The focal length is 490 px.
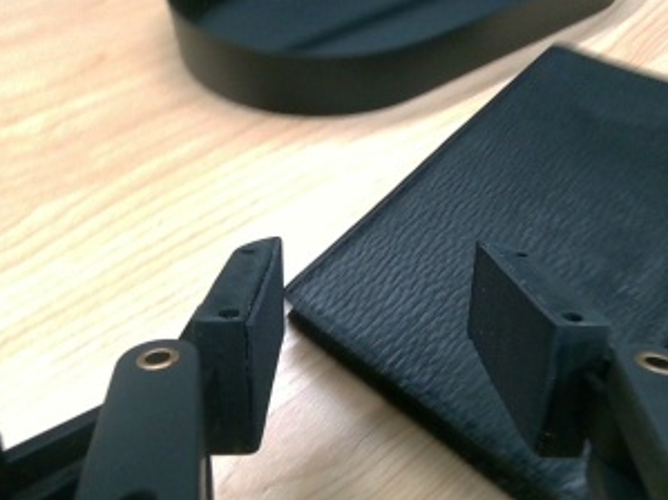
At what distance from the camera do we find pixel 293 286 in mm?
148

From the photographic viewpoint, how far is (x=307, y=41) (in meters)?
0.259

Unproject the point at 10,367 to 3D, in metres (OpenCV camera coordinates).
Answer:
(-0.096, 0.035, 0.142)

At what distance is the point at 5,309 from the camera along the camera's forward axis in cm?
15.4

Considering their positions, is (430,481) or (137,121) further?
(137,121)

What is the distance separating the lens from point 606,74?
8.65 inches

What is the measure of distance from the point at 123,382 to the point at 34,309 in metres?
0.115

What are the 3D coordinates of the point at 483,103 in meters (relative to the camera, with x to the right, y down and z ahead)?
(0.070, -0.068, 0.226)

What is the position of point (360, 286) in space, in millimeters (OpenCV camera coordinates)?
(8, 11, 148)

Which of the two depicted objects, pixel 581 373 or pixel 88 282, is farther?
pixel 88 282

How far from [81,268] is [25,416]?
51 mm

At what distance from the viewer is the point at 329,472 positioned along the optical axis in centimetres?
12.5

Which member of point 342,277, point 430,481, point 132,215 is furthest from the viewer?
point 132,215

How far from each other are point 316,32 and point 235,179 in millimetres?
120

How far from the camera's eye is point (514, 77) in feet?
0.729

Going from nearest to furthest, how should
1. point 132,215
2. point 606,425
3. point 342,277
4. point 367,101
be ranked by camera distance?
point 606,425 < point 342,277 < point 132,215 < point 367,101

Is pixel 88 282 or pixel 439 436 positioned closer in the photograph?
pixel 439 436

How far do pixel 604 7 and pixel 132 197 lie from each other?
0.921 feet

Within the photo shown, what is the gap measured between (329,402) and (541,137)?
0.442 ft

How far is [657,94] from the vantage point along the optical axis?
21.0 centimetres

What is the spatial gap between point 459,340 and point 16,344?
0.434 feet

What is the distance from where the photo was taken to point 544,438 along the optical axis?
7.5 centimetres

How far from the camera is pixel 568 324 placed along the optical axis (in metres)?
0.069
